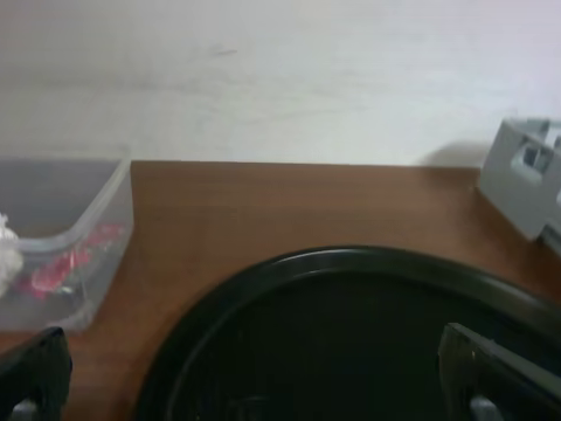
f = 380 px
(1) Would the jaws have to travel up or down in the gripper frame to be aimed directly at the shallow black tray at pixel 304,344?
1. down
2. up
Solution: 1
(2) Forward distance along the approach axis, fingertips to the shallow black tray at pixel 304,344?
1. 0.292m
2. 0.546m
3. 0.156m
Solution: 3
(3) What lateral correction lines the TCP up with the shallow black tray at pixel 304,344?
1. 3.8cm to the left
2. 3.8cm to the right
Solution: 2
